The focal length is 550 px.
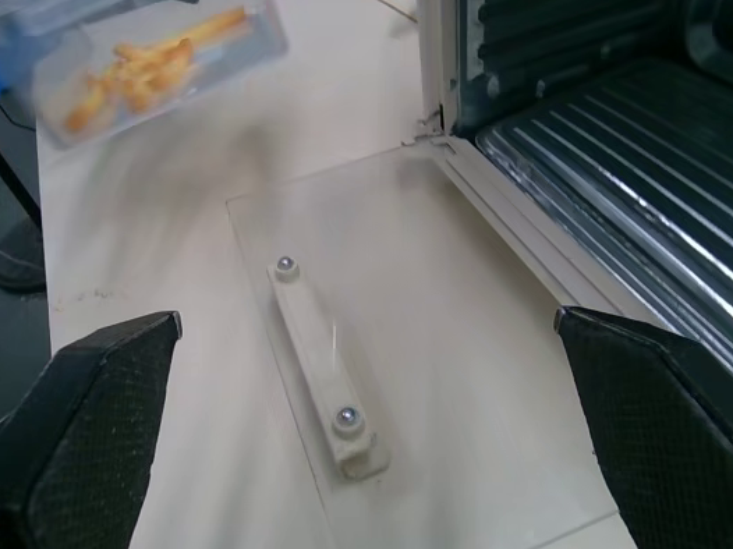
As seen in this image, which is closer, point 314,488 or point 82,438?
point 82,438

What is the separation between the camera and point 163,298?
1.094 feet

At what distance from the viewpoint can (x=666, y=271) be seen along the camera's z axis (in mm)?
258

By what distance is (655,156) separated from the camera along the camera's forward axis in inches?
12.03

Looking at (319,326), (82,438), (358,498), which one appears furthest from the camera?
(319,326)

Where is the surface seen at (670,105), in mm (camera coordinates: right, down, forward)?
(181, -101, 332)

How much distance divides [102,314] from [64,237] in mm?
98

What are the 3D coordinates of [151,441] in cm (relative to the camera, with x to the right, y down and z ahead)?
(-3.4, 2.6, 8.6)

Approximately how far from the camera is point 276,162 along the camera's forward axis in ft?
1.373

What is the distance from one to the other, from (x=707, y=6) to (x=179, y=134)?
0.396 m

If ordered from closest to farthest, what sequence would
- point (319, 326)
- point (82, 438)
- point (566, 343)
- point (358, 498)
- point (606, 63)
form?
point (82, 438) < point (566, 343) < point (358, 498) < point (319, 326) < point (606, 63)

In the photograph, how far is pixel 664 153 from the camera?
0.306m

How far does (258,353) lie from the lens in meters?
0.291

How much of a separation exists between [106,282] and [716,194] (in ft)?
1.170

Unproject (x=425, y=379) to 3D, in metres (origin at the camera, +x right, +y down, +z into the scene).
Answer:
(0.028, 0.050, 0.264)

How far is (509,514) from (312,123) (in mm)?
337

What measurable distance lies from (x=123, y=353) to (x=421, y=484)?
0.180 metres

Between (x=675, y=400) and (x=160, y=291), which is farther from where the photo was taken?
(x=160, y=291)

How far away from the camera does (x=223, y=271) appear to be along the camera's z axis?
342 mm

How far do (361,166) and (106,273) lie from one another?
0.622ft

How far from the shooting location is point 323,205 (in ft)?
1.219

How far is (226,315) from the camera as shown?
1.031 ft

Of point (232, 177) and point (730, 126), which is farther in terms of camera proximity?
point (232, 177)
